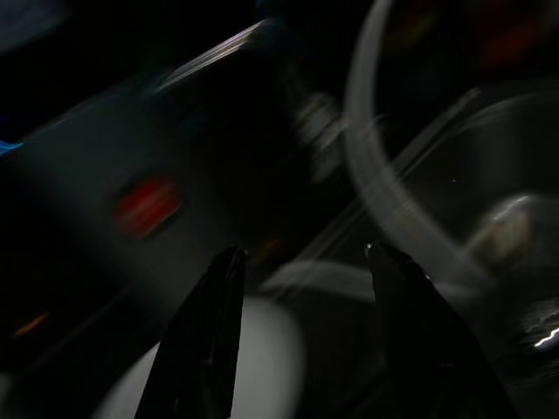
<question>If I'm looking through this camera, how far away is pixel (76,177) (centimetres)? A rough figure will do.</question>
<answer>28 centimetres</answer>
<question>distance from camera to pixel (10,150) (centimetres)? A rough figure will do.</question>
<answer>27 centimetres</answer>
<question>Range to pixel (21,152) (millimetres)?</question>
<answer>266 millimetres</answer>
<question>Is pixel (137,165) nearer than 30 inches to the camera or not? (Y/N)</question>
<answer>Y</answer>
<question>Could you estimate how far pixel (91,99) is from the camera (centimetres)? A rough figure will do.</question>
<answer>28 centimetres</answer>
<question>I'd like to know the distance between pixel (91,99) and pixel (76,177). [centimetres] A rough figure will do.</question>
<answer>6 centimetres</answer>
